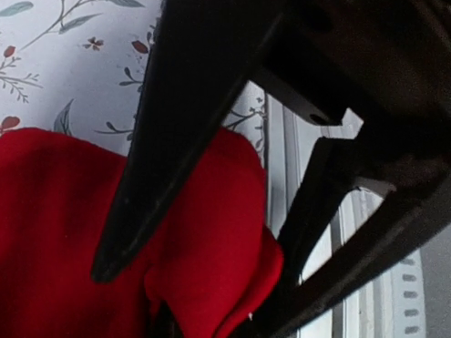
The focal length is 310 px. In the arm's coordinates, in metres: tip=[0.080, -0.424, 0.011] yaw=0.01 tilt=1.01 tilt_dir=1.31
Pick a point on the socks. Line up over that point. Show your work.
Socks: pixel (31, 236)
Where the gripper would land: (187, 307)
Gap right in the image ≈ -0.058 m
Gap up in the image ≈ 0.019 m
Image right, in the arm's axes = (cos(yaw), sin(yaw)) = (cos(0.01), sin(0.01)) = (1.000, 0.010)
Image up, in the arm's axes = (-sin(yaw), cos(yaw)) = (-0.010, 1.000)
Move = gap right × image right + gap up × image up = -0.058 × (1.000, 0.010) + 0.019 × (-0.010, 1.000) = (-0.058, 0.018) m
Target = tip + move = (0.080, -0.424) + (-0.058, 0.018) = (0.022, -0.406) m
Length of the move = √((-0.058)² + 0.018²) = 0.061 m
Lined up to begin with (within 0.02 m)? 0.061 ≥ 0.02, so no
